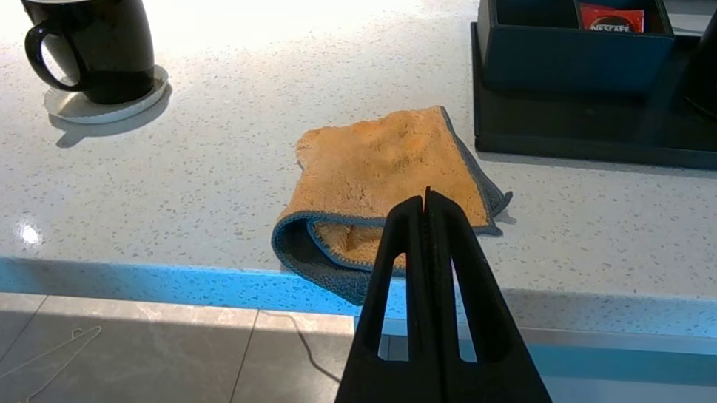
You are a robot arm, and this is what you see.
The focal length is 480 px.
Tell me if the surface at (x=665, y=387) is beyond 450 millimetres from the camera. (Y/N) Y
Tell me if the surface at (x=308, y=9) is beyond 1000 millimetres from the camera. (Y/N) N
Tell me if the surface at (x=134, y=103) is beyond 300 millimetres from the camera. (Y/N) Y
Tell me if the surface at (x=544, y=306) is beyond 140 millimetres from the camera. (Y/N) Y
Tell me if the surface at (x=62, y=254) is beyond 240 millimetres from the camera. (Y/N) Y
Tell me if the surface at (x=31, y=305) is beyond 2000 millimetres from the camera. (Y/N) N
